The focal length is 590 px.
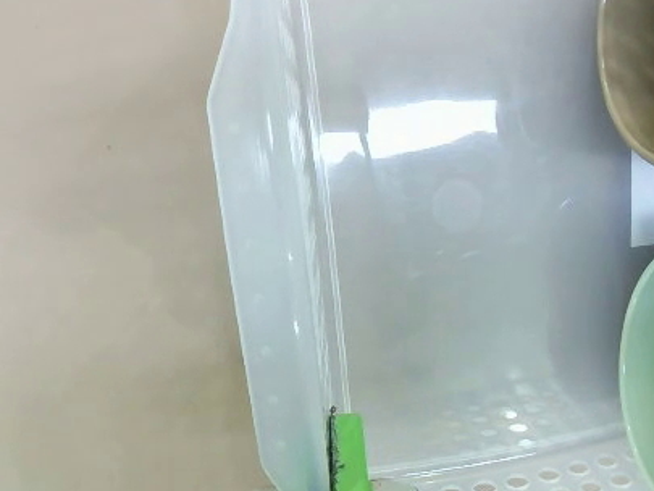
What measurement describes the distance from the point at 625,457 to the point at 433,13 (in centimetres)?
18.0

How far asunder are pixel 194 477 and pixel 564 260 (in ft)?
0.53

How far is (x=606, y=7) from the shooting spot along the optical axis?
0.17 meters

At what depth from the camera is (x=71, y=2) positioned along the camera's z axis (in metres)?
0.18

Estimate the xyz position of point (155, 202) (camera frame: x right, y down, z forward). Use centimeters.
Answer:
(-5.8, -1.5, 19.2)

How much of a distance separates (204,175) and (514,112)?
0.346 feet

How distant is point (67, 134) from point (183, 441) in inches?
4.78

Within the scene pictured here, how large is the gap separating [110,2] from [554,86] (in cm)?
15.3

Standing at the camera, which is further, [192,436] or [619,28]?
[192,436]

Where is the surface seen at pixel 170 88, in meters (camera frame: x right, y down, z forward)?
(-0.051, -0.052, 0.184)

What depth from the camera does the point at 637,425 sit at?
0.18m

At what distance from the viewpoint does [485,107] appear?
0.19m

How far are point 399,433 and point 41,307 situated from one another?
0.14 metres

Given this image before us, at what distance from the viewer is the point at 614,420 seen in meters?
0.21

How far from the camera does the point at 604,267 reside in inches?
7.80

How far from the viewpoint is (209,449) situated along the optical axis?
0.21 m

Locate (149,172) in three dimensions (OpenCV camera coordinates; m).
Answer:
(-0.059, -0.025, 0.190)

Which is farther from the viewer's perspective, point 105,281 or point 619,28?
point 105,281

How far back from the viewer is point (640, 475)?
0.612 ft

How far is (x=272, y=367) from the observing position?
0.328 feet
